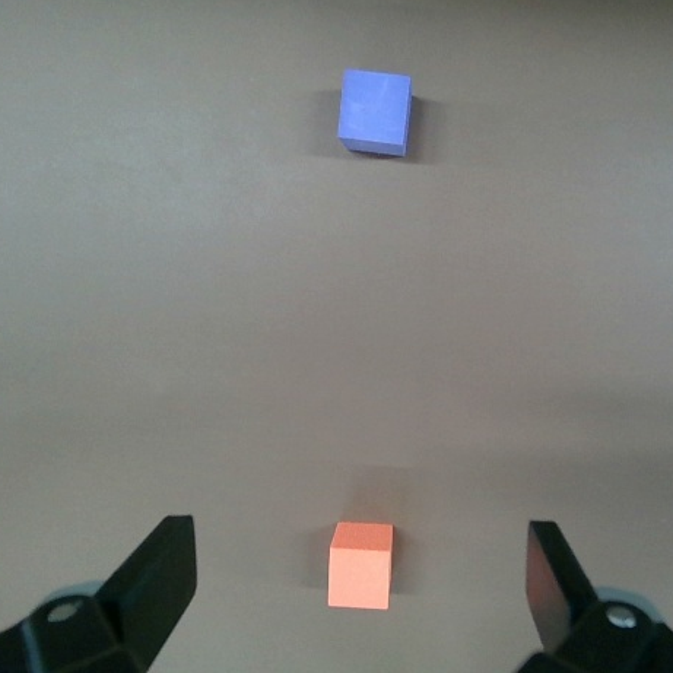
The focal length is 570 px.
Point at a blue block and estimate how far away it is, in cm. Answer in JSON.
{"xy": [375, 97], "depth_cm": 49.9}
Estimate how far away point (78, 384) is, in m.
0.60
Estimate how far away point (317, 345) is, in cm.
58.9
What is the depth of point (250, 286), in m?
0.58
